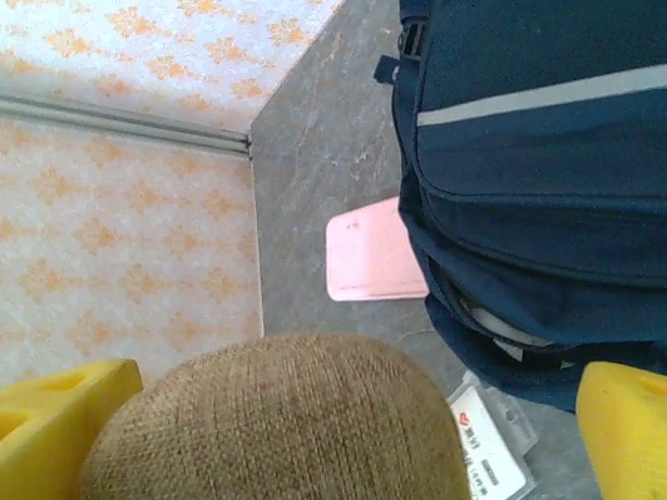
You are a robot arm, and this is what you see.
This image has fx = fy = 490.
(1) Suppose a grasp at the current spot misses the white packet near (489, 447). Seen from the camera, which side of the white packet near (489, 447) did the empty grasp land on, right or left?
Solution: Left
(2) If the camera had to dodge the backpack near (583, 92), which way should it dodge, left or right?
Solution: Left
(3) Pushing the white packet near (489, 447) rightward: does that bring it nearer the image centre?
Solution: No
